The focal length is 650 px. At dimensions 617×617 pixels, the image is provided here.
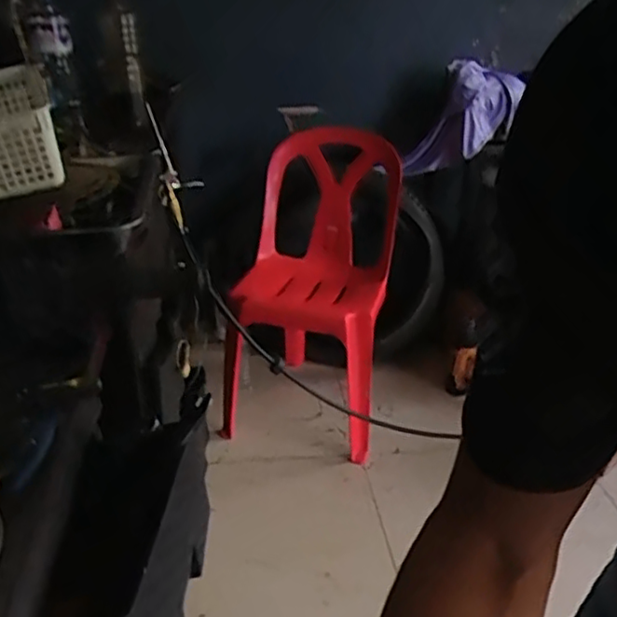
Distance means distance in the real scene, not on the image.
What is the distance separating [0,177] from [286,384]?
1.467 m

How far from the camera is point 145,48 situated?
5.175 feet

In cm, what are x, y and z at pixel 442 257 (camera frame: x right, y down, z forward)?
(41.8, -15.9, 204.5)

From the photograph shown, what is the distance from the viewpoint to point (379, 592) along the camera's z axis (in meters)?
1.422

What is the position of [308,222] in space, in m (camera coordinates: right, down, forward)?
(-0.001, -0.265, 2.010)

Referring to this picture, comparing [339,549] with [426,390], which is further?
[426,390]

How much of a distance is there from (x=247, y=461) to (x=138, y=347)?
82.1cm

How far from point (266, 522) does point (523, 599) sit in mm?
1239

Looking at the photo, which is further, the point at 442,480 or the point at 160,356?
the point at 442,480

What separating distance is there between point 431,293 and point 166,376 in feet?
3.634

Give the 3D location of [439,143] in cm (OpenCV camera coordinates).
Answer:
(40.6, -51.3, 203.0)

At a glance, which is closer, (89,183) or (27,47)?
(89,183)

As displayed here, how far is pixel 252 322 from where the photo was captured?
5.698 feet

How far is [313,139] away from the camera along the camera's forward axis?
1952 mm

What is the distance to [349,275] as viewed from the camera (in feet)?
6.225

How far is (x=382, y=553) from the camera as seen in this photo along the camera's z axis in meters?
1.513

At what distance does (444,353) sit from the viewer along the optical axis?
2.035m

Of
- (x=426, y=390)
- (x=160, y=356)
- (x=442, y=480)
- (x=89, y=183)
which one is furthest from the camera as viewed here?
(x=426, y=390)

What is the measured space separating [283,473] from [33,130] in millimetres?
1239

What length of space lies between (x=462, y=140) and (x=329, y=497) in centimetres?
110.2

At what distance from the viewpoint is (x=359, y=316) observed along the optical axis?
64.37 inches

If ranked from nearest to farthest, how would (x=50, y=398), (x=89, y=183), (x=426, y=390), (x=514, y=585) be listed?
(x=514, y=585) < (x=50, y=398) < (x=89, y=183) < (x=426, y=390)

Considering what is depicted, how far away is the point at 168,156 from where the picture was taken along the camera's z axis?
1.268 m
